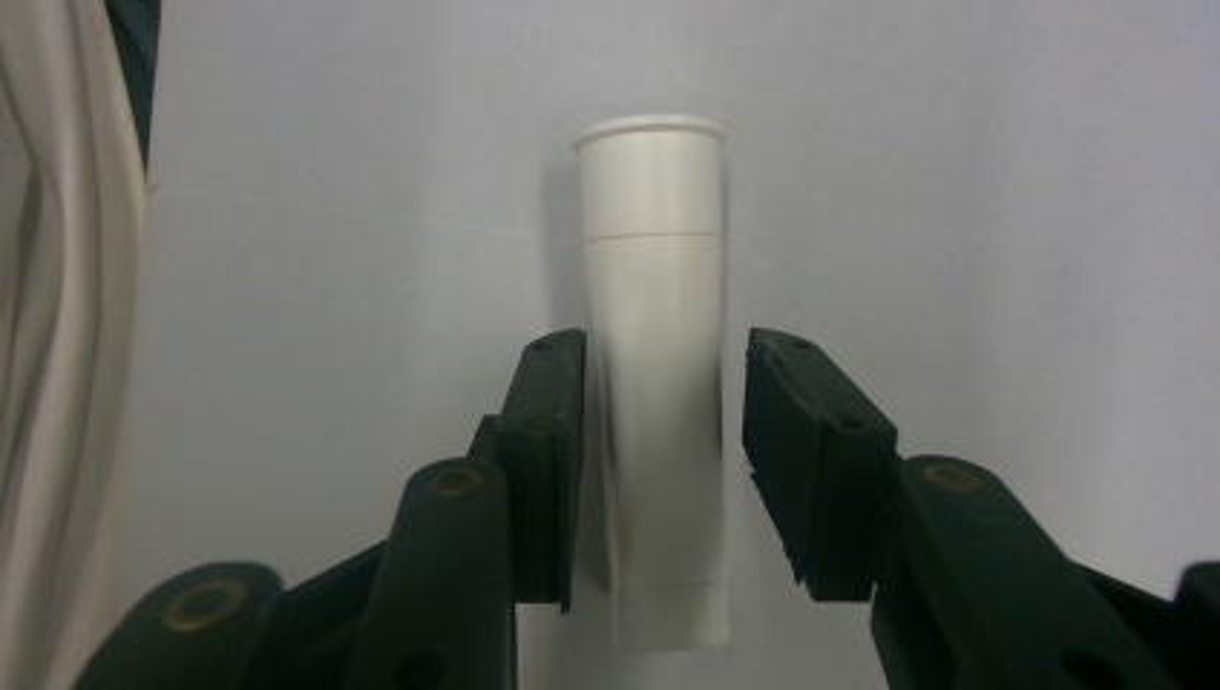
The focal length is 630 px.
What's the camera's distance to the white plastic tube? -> 10.1cm
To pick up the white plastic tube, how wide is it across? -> 1.7cm
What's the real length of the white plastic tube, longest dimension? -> 8.2cm
